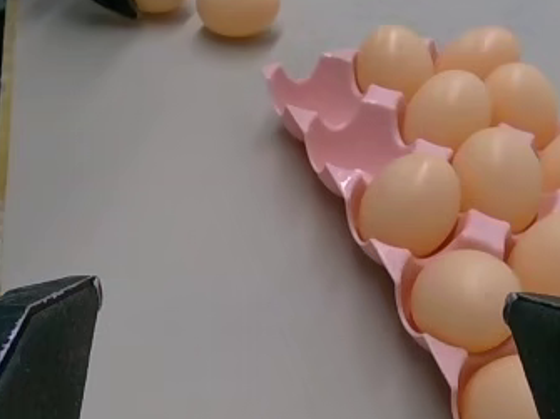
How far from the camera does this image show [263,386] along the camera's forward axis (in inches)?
9.87

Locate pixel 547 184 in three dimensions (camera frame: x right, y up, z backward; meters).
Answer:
(0.120, 0.011, -0.300)

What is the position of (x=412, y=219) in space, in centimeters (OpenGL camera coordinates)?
(5.3, -0.4, -26.5)

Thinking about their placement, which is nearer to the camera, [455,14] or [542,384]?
[542,384]

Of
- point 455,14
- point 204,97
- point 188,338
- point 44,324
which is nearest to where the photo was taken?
point 44,324

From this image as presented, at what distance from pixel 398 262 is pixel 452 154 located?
7.2 centimetres

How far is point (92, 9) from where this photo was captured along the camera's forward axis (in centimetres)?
42.3

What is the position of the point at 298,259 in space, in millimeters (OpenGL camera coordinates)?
(8, -23, -297)

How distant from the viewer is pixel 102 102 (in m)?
0.36

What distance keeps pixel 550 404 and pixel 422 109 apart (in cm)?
23.8

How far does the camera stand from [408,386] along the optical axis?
0.26m

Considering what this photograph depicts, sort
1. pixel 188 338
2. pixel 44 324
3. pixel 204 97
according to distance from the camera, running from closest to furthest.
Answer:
pixel 44 324 < pixel 188 338 < pixel 204 97

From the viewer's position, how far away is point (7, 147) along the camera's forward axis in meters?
0.33

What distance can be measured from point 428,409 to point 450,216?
0.08m

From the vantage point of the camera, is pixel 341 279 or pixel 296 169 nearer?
pixel 341 279

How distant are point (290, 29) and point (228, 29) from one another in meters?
0.05

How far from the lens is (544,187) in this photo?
30.1cm

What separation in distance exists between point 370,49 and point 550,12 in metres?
0.19

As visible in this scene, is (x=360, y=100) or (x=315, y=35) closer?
(x=360, y=100)

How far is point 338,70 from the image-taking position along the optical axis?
1.159 ft

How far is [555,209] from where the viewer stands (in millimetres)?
283

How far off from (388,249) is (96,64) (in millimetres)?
216

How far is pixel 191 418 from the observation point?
23.9cm
